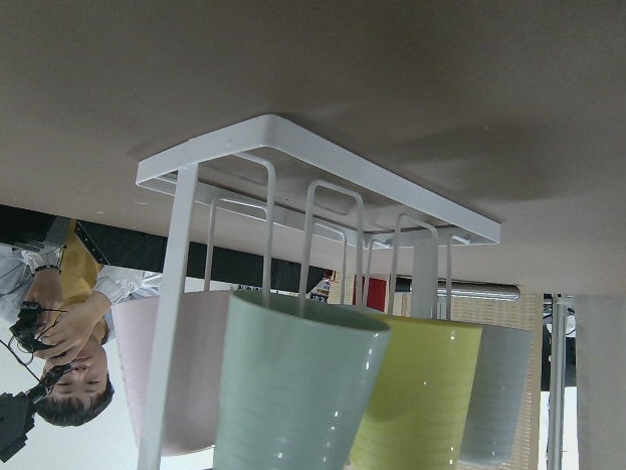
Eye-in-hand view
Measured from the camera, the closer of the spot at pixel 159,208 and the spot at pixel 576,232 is the spot at pixel 576,232.
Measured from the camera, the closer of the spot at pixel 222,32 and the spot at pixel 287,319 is the spot at pixel 222,32.
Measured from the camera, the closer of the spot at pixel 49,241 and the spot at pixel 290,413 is the spot at pixel 290,413.
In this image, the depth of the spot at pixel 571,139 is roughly 18.9 cm.
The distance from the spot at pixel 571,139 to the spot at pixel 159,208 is 34.3 cm.
